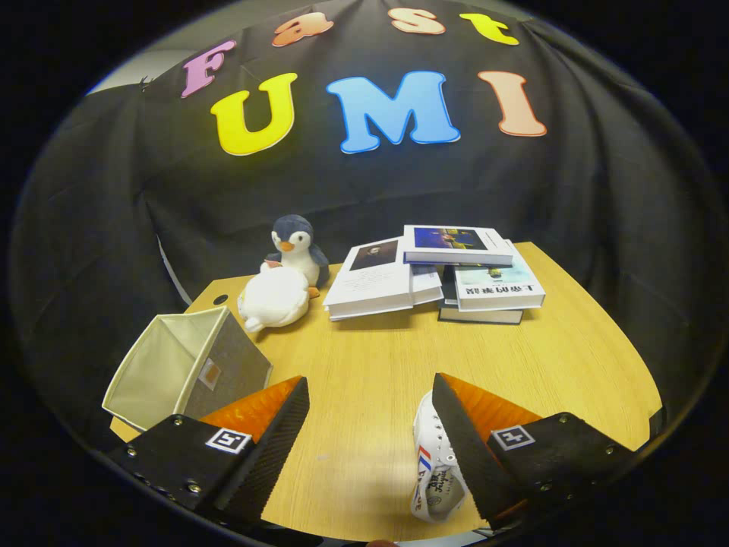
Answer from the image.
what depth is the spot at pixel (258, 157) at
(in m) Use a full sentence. In camera coordinates, the spot at pixel (258, 157) has a depth of 0.687 m.
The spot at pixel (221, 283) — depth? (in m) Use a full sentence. Along the camera's viewing axis, the spot at pixel (221, 283) is 0.852 m out.
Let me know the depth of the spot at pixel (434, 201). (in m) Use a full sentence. The depth of the spot at pixel (434, 201) is 0.733 m.
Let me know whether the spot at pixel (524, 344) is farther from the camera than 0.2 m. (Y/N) Y
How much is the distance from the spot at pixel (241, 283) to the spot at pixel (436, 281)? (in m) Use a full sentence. The distance of the spot at pixel (241, 283) from the spot at pixel (436, 281) is about 0.666 m.
